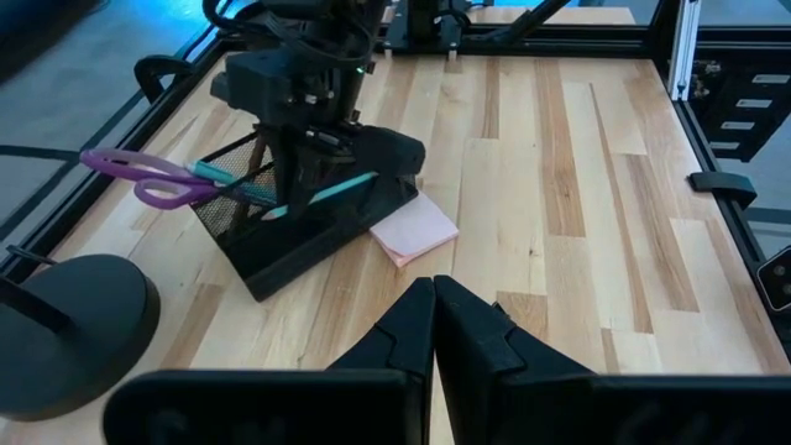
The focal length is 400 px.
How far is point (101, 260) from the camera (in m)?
0.402
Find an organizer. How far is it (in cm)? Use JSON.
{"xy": [273, 249], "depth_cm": 38.7}
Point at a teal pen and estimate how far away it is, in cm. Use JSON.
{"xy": [278, 211], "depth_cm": 35.4}
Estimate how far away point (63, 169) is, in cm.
184.0
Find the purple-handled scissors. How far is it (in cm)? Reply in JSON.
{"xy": [168, 178], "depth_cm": 32.4}
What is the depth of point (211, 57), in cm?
69.0
